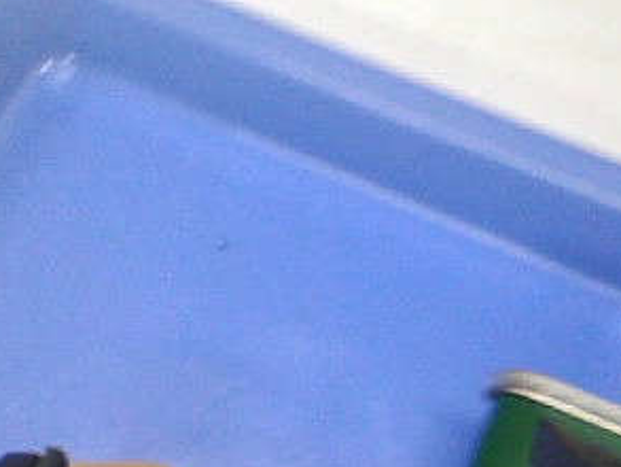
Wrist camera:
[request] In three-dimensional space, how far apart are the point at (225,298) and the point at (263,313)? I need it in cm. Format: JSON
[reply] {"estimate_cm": 1.2}
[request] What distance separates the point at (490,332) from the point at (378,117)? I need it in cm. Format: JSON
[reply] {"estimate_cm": 7.1}
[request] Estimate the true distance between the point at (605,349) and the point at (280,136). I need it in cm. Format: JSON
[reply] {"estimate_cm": 11.6}
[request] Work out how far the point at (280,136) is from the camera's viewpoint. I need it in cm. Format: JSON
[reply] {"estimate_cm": 32.2}
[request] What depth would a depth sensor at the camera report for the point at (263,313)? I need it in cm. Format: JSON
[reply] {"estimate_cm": 30.9}
